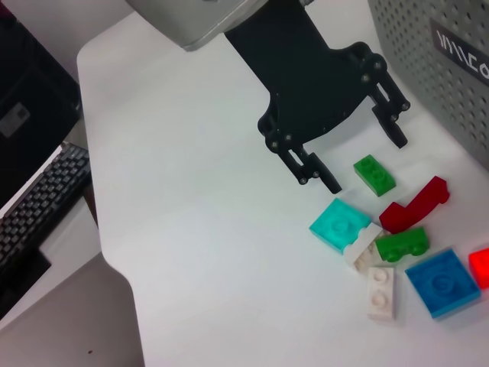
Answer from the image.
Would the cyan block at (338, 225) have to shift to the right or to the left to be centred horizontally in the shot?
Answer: left
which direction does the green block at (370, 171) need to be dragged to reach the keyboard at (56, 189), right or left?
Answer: left
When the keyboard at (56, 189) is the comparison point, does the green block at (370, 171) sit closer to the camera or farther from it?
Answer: closer
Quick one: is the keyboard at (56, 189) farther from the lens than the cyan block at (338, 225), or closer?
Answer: farther
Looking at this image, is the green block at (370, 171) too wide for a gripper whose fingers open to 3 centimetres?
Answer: no
